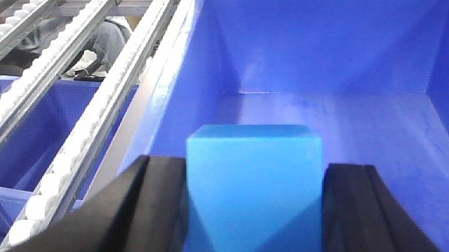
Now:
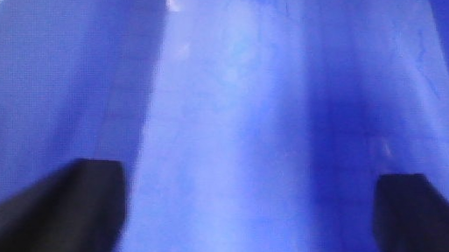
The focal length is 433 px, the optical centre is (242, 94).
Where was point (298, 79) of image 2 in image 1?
[337, 150]
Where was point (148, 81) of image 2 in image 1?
hidden
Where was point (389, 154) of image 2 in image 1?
[410, 192]
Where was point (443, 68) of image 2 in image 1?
[445, 136]
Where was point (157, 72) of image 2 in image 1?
hidden
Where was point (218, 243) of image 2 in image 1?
hidden
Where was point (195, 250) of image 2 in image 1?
out of view
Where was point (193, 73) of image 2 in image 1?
hidden
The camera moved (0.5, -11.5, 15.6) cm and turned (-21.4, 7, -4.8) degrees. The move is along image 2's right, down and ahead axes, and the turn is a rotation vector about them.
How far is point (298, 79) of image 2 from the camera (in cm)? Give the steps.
Match in image 1: (337, 150)
Lens distortion: small
Without the rotation = (337, 150) rotated by (21.4, -7, 4.8) degrees = (285, -8)
Shift in y = -8 - 79 = -87 px
Pixels from centre = -8 - 94 = -102 px
Depth = (focal length · move down - pixels from centre · move ahead) / shift = (433 · (-11.5) - (-102) · 15.6) / (-87) = (-4979.5 - (-1591.2)) / (-87) = -3388.3 / (-87) = 38.9 cm
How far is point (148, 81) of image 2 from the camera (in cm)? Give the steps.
Match in image 1: hidden, so can't triangulate
Depth by eye ≈ 37.3 cm
